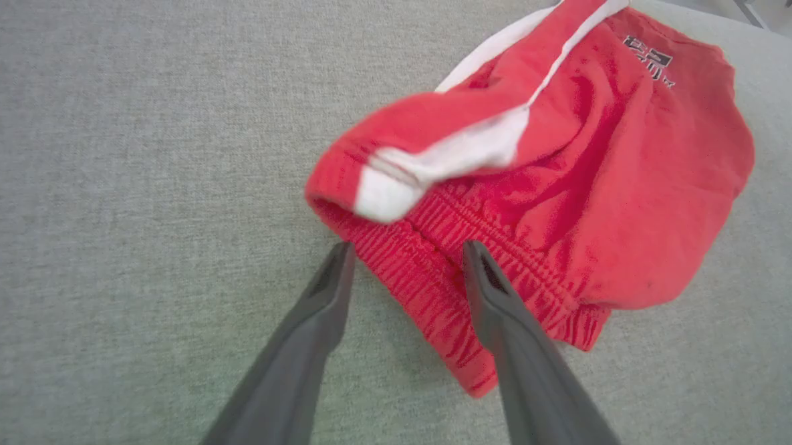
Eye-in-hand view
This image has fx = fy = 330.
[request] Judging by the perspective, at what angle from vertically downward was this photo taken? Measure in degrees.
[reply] 25°
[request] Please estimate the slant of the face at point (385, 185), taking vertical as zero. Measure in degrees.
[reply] 60°
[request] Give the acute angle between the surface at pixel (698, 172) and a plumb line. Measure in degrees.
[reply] 84°
